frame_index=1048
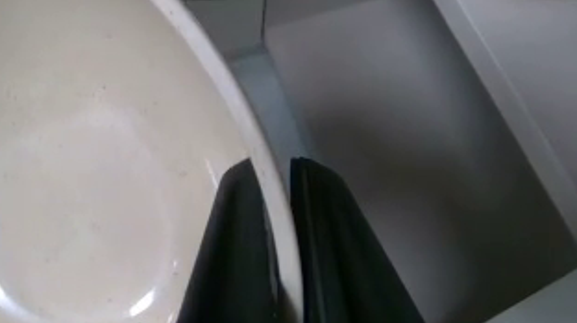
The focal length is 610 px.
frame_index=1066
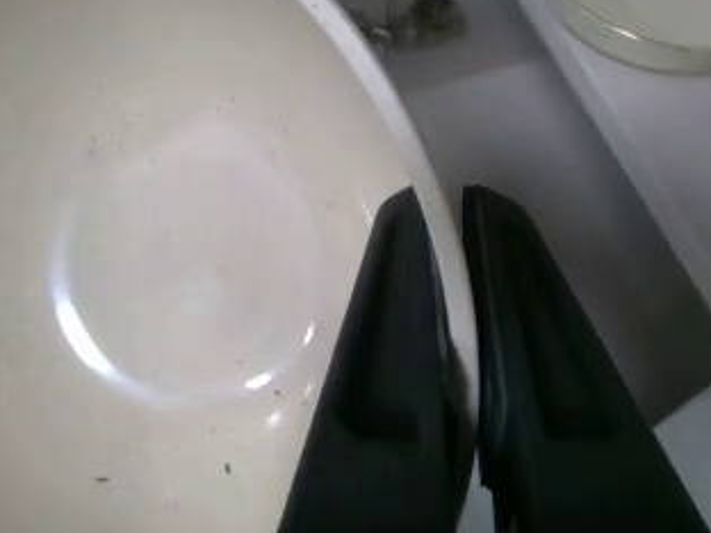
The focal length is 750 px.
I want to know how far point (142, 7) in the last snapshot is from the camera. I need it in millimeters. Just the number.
137
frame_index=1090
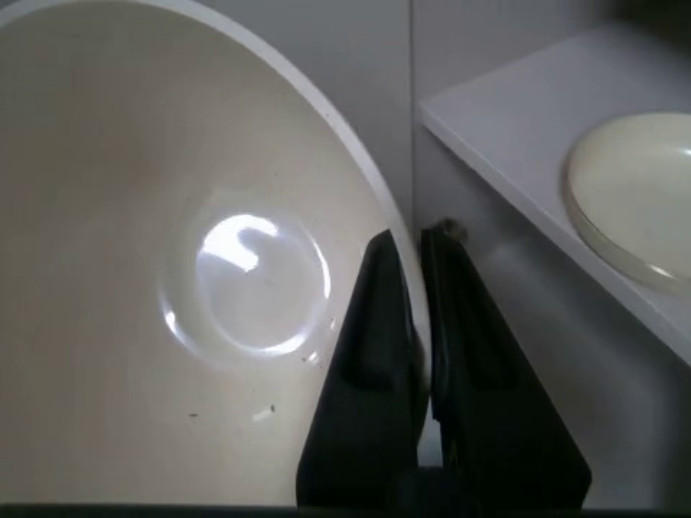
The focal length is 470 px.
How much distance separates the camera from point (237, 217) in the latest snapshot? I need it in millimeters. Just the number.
162
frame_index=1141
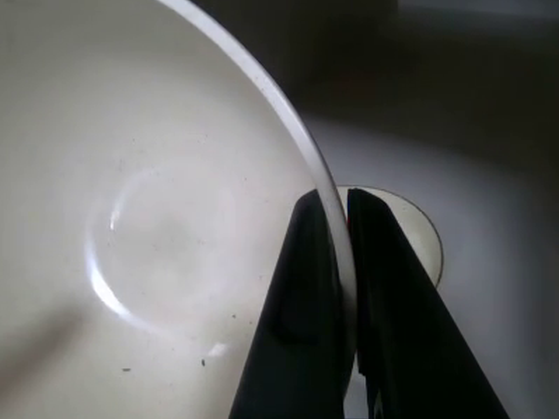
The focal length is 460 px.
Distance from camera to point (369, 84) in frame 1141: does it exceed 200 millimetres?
yep
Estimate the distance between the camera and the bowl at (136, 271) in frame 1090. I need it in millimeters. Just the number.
169
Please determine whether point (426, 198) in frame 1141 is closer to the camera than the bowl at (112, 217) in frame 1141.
nope
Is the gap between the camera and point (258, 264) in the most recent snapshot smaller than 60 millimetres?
nope
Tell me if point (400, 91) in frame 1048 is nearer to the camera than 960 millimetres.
yep
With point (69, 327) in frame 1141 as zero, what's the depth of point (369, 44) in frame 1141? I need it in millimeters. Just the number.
381
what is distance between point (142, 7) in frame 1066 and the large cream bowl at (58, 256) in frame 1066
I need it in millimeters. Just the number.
63
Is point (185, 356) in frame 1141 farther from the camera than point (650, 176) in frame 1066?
nope
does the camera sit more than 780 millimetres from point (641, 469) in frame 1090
nope
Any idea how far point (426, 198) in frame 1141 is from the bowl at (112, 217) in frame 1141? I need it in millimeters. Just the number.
273
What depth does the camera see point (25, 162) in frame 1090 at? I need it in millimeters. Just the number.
142
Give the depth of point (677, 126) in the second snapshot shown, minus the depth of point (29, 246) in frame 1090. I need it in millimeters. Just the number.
186
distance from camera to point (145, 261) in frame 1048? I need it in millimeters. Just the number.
157
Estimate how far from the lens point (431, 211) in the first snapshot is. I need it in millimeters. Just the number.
568
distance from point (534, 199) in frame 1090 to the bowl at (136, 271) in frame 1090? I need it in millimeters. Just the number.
245
